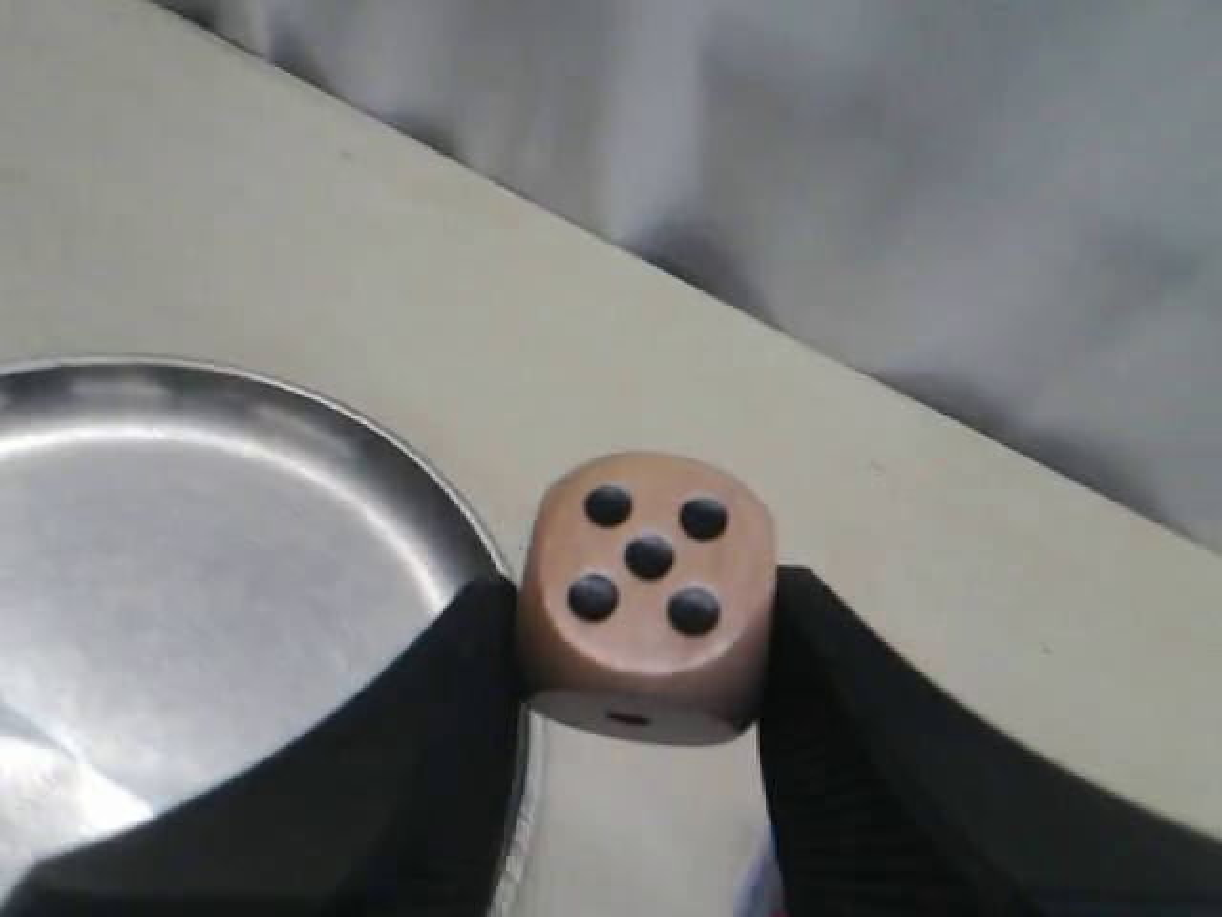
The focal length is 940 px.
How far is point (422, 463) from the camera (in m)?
0.334
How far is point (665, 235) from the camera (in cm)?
41.9
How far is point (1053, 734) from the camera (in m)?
0.362
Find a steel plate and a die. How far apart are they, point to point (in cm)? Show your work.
Steel plate: at (174, 575), depth ≈ 30.1 cm
Die: at (648, 612), depth ≈ 10.4 cm
Difference in the image plane ≈ 14.5 cm
Depth difference = 30.1 − 10.4 = 19.7 cm
Straight-line distance = √(difference in the image plane² + depth difference²) = √(14.5² + 19.7²) = 24.5 cm
